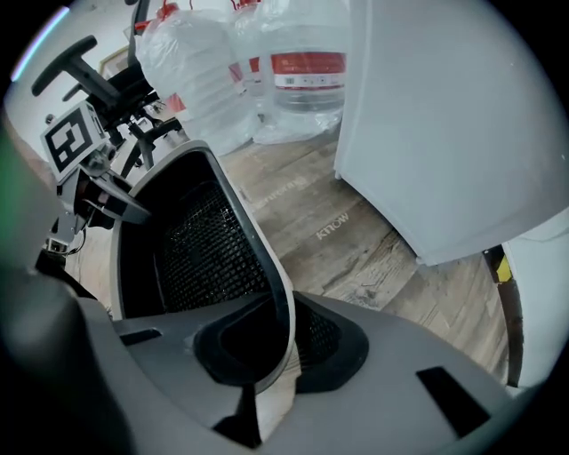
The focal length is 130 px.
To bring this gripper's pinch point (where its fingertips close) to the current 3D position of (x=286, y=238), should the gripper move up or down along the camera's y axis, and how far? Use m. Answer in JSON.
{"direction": "up", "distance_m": 0.029}

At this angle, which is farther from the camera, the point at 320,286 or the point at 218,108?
the point at 218,108

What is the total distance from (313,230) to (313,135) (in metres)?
0.311

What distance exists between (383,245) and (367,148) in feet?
0.619

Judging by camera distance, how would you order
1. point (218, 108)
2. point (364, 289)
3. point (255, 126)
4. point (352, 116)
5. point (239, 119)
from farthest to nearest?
point (255, 126) → point (239, 119) → point (218, 108) → point (364, 289) → point (352, 116)

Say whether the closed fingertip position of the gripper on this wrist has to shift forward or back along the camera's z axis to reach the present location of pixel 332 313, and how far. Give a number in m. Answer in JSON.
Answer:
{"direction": "back", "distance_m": 0.038}

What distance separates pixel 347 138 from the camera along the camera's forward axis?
0.659 feet

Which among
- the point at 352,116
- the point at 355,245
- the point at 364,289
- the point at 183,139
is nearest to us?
the point at 352,116

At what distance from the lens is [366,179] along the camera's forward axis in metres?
0.223

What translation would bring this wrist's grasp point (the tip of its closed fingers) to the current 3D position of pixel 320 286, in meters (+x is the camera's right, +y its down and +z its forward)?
(0.073, 0.057, 0.124)

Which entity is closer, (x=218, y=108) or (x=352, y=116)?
(x=352, y=116)

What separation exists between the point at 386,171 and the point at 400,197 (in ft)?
0.163

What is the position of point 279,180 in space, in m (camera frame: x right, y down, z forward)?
(-0.013, -0.117, 0.331)

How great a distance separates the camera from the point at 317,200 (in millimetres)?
296

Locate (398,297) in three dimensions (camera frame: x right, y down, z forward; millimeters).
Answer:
(223, 138, 197)

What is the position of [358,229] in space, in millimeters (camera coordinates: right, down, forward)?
(154, 6, 258)

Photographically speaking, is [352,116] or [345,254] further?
[345,254]

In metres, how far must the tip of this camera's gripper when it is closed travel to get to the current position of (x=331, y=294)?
0.164

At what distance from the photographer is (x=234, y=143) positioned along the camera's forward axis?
1.270ft

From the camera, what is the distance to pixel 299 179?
1.067ft

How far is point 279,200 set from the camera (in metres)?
0.310

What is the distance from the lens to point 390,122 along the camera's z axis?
11.7 centimetres

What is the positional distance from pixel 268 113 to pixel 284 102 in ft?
0.351

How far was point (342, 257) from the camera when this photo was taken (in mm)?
244

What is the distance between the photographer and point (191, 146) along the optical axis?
0.137 m

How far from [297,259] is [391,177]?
219 mm
